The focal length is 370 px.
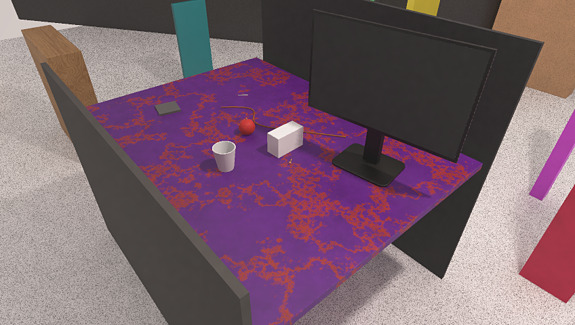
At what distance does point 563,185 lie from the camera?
2.36 m

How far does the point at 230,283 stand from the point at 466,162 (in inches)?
40.48

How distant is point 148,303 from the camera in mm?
1660

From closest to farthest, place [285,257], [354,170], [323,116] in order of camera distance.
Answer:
1. [285,257]
2. [354,170]
3. [323,116]

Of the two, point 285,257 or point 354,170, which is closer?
point 285,257

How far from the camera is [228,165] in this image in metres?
1.25

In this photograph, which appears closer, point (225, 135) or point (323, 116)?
point (225, 135)

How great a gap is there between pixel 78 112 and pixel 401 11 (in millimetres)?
1199

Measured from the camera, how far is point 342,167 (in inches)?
50.30

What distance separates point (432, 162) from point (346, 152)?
309mm

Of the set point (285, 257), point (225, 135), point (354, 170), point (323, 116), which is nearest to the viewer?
point (285, 257)

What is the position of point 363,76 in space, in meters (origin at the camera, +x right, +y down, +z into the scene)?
(0.237, -0.271, 1.149)

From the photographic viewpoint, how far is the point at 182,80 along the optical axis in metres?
1.86

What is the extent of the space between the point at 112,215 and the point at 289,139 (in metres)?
0.86

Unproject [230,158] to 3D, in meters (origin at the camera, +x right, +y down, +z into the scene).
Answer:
(-0.192, -0.015, 1.229)

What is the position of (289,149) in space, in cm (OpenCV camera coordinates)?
(0.6, -4.6, 135.7)

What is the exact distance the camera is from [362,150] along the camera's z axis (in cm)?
136.1

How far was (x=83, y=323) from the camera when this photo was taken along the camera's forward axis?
1.58 meters

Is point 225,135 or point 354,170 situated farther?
point 225,135

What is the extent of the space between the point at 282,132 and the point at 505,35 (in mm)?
783

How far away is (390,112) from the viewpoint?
3.754 feet

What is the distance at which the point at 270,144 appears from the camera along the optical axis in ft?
4.37

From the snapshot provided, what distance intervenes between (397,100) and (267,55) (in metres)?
1.21
